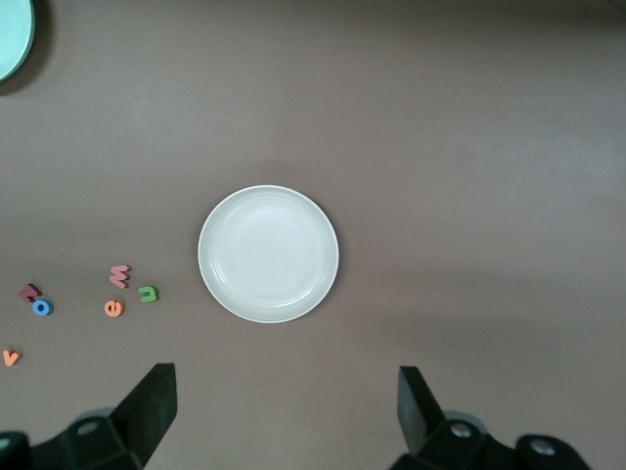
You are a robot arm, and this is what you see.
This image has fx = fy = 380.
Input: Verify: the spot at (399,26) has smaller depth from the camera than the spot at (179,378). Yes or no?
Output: Yes.
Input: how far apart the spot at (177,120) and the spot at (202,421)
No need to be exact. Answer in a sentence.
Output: The estimated distance from the spot at (202,421) to the spot at (177,120) is 467 millimeters.
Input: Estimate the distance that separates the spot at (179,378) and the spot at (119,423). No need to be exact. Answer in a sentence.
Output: The distance from the spot at (179,378) to the spot at (119,423) is 534 millimeters.
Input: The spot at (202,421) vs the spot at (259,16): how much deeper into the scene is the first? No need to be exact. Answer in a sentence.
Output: Behind the spot at (259,16), at a greater camera distance, sits the spot at (202,421), by 95 millimeters.
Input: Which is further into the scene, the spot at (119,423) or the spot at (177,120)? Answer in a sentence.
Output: Ranking the spot at (119,423) and the spot at (177,120) by depth, the farther comes out as the spot at (177,120).
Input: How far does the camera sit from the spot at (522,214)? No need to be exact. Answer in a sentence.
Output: Relative to the camera, the spot at (522,214) sits at a depth of 540 millimeters.
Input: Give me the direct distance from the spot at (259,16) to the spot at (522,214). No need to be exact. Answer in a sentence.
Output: Going straight from the spot at (259,16) to the spot at (522,214) covers 461 millimeters.
